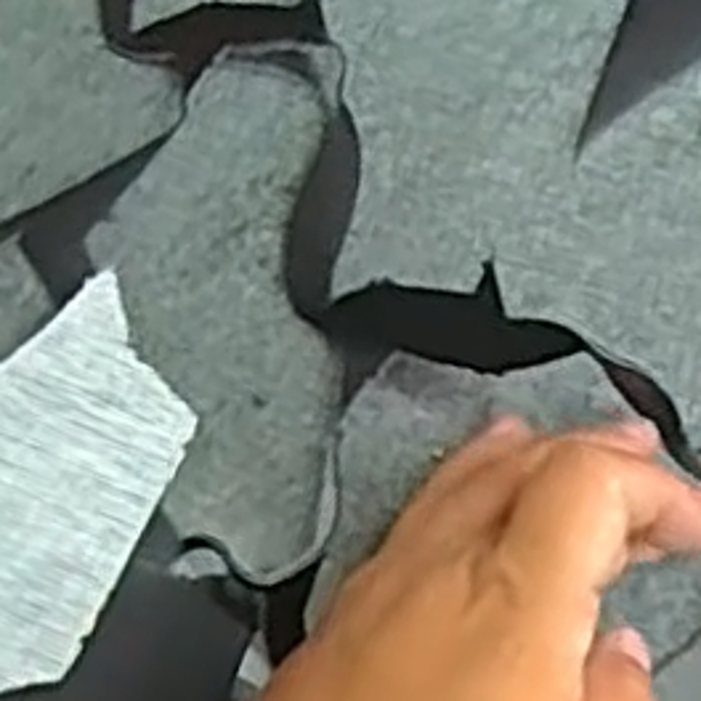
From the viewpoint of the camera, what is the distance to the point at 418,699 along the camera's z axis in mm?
338

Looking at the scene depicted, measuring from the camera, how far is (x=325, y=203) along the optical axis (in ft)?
1.413

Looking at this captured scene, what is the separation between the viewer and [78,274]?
16.48 inches

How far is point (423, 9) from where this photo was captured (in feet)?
1.525

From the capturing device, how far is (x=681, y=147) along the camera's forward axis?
1.521ft

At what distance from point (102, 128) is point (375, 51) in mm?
87

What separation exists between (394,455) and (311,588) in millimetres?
45

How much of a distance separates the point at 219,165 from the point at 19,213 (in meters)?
0.060

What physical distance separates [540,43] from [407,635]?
204mm

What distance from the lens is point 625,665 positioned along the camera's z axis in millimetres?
362

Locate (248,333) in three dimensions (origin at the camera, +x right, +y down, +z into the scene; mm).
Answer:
(-28, -5, 422)

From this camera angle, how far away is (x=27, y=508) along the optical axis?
0.393 metres

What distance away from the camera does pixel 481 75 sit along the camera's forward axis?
0.461 meters

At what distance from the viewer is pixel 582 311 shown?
17.41 inches

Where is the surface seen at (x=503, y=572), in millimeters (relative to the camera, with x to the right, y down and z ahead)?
(33, 48, 347)

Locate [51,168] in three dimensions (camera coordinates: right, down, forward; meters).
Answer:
(-0.086, -0.053, 0.431)
